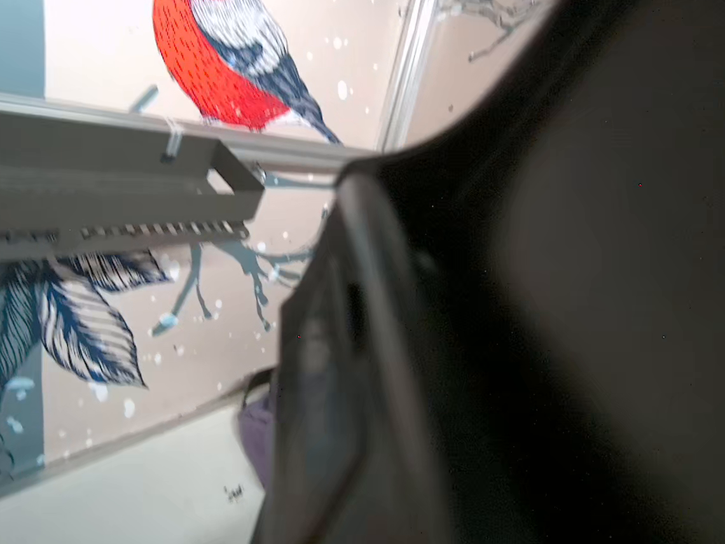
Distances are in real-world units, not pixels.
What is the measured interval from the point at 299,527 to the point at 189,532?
1.799 ft

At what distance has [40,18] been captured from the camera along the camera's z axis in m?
0.369

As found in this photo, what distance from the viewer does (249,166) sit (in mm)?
633

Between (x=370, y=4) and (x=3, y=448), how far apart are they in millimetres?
797

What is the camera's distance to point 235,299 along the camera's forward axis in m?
0.716

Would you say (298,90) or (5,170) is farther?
(298,90)

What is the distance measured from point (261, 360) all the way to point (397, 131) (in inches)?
19.14

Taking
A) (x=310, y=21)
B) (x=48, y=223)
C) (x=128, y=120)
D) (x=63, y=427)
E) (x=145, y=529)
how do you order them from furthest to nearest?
1. (x=310, y=21)
2. (x=63, y=427)
3. (x=145, y=529)
4. (x=128, y=120)
5. (x=48, y=223)

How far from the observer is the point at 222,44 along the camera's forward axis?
20.77 inches

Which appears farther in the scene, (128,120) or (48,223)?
(128,120)

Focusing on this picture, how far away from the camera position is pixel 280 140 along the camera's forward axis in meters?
0.608

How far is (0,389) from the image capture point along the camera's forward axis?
18.30 inches

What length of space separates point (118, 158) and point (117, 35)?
13.1cm

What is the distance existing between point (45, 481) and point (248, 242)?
0.402 metres

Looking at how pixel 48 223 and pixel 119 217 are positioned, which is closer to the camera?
pixel 48 223

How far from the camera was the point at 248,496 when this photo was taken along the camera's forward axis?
1.906ft

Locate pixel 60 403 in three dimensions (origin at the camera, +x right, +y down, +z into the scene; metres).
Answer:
(-0.400, 0.163, 0.530)

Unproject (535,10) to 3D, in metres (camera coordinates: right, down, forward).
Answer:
(0.250, -0.362, 0.646)

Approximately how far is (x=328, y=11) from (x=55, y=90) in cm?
41.0

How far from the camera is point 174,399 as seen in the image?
680 mm

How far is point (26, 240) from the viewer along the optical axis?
0.297 m

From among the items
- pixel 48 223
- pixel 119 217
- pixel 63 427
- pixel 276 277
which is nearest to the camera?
pixel 48 223

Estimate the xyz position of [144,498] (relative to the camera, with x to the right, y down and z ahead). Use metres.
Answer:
(-0.276, 0.264, 0.525)
